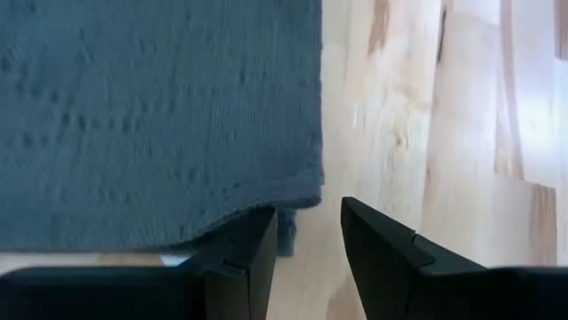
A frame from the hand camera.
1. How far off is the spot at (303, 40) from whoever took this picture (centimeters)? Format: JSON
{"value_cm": 14.9}
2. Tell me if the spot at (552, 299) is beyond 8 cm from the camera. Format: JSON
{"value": false}
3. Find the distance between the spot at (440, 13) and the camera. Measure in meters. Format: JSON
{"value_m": 0.180}
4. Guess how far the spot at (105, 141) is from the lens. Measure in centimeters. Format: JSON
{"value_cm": 12.0}
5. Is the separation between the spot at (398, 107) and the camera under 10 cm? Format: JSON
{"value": false}
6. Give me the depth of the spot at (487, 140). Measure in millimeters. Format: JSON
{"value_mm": 169}
